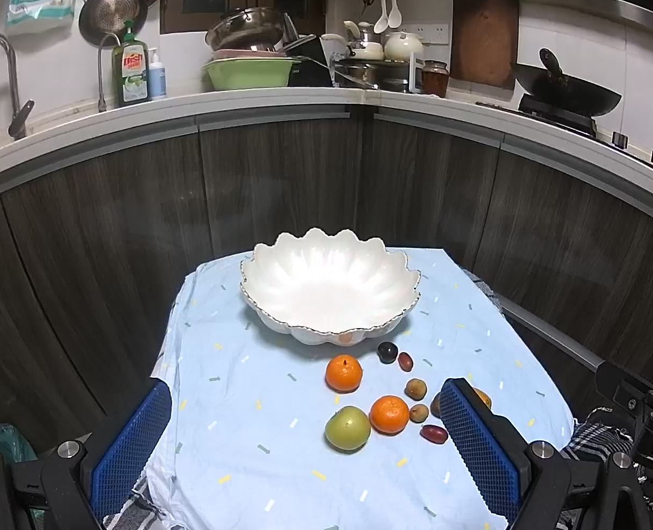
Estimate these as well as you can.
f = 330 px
Of the surface at (138,241) and the surface at (178,40), which has the smaller depth? Tell me briefly. Answer: Closer: the surface at (138,241)
Of the surface at (176,163) and the surface at (316,177), which has the smaller depth? Tell me briefly. Answer: Closer: the surface at (176,163)
Of the surface at (204,405) and the surface at (391,174), which has the smaller depth? Tell me briefly. Answer: Closer: the surface at (204,405)
What's the depth to the surface at (174,378), in centimeters? Tell me briefly. Answer: Maybe 37.0 cm.
